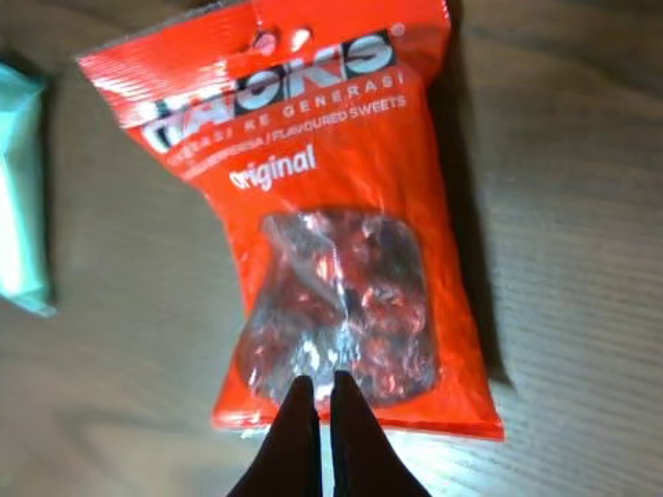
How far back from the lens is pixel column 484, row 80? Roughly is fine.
144 millimetres
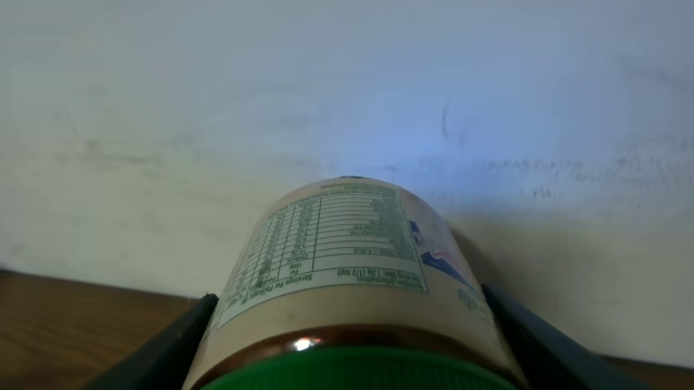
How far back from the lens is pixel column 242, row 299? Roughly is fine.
73 millimetres
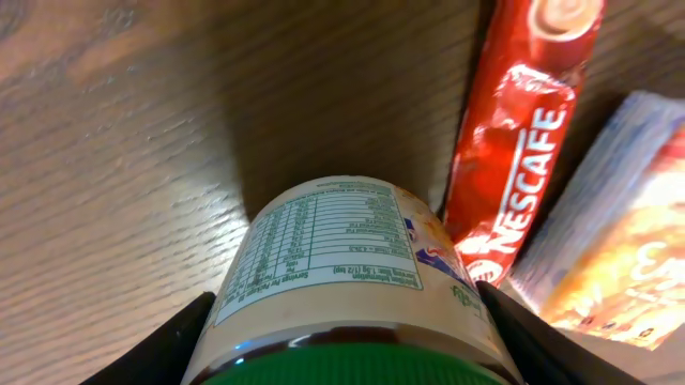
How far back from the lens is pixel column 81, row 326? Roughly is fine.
132 millimetres
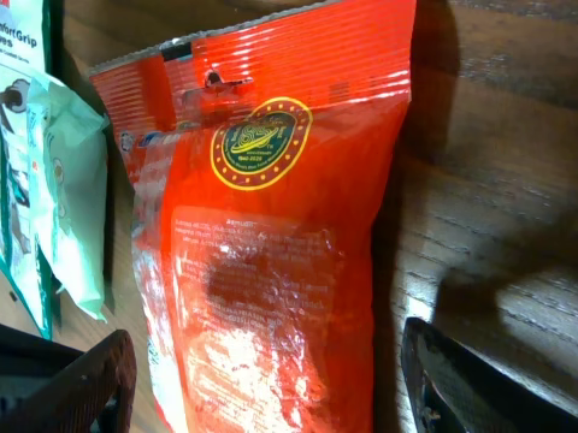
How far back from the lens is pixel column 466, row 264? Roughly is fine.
95 millimetres
